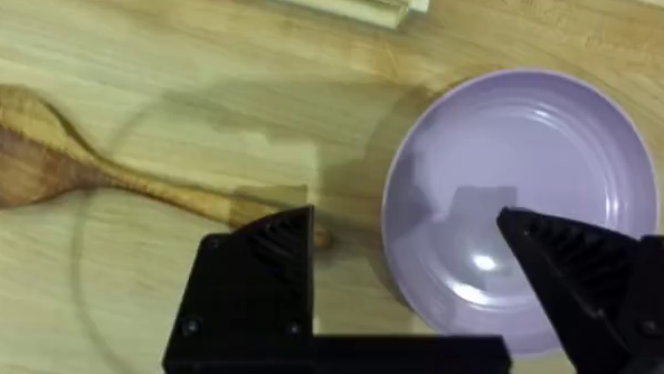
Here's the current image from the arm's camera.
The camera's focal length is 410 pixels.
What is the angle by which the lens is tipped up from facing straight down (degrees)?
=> 6
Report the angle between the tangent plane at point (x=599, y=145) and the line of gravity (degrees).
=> 51
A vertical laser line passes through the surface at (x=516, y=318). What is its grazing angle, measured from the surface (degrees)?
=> 67
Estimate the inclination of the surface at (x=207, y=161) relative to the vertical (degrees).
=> 90
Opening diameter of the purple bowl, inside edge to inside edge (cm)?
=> 16.4
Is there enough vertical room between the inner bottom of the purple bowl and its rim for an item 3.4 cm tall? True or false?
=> False.
